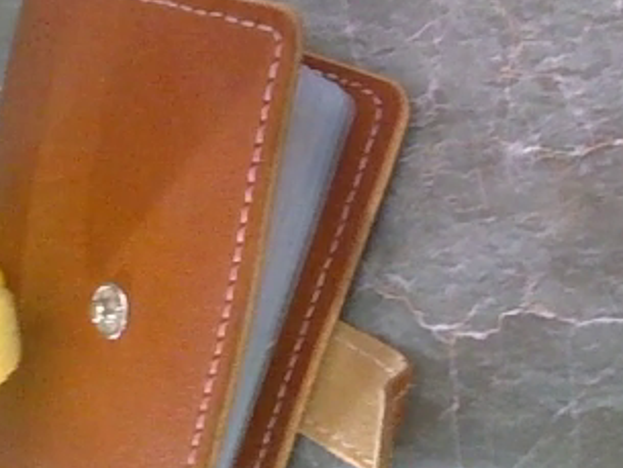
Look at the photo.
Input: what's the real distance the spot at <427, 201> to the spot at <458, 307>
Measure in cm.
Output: Close to 1.8 centimetres.
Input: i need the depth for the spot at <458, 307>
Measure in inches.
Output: It's roughly 5.1 inches from the lens.
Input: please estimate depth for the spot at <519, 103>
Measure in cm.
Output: I'd estimate 12.4 centimetres.
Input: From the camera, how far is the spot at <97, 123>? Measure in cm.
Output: It's about 13.0 centimetres away.
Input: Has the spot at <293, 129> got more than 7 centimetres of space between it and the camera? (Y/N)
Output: Y
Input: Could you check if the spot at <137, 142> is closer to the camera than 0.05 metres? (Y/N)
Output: N
